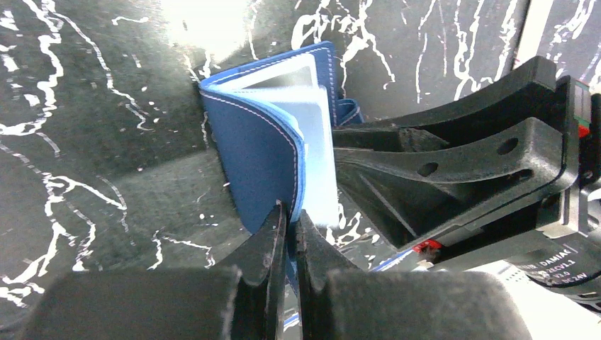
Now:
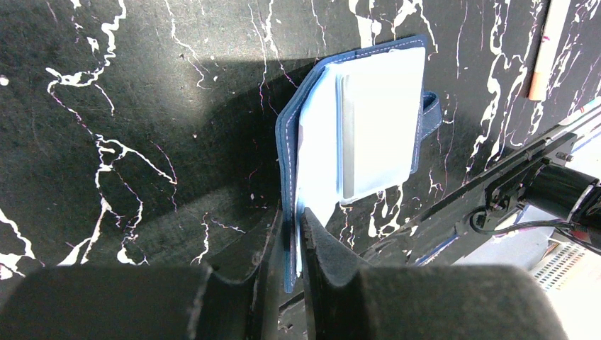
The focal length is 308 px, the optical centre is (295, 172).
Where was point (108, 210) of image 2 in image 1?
[61, 232]
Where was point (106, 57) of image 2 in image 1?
[46, 110]
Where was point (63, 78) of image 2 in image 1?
[6, 129]
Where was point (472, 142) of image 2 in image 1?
hidden
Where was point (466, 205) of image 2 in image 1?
hidden
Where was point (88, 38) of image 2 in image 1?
[27, 95]
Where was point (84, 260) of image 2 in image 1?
[44, 272]
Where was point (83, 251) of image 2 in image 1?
[40, 266]
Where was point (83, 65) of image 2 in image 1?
[24, 117]
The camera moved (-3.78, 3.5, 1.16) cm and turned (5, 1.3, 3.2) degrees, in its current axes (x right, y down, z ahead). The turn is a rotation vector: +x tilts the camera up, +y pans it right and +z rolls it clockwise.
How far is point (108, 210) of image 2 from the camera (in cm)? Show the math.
Same point in image 1: (61, 232)
Lens distortion: small
Corrected for the turn = (61, 232) rotated by (-5, -1.3, -3.2) degrees = (49, 276)
Parallax in y = 276 − 210 = 66 px
Pixels from centre = 276 − 172 = 104 px
Depth = (focal length × move down − pixels from centre × move ahead) / parallax = (308 × 3.5 − 104 × 1.16) / 66 = (1078 − 120.64) / 66 = 957.36 / 66 = 14.5 cm
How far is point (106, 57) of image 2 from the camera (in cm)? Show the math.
Same point in image 1: (46, 110)
Lens distortion: small
Corrected for the turn = (46, 110) rotated by (-5, -1.3, -3.2) degrees = (35, 151)
Parallax in y = 151 − 57 = 94 px
Pixels from centre = 151 − 172 = -21 px
Depth = (focal length × move down − pixels from centre × move ahead) / parallax = (308 × 3.5 − (-21) × 1.16) / 94 = (1078 − (-24.36)) / 94 = 1102.36 / 94 = 11.7 cm
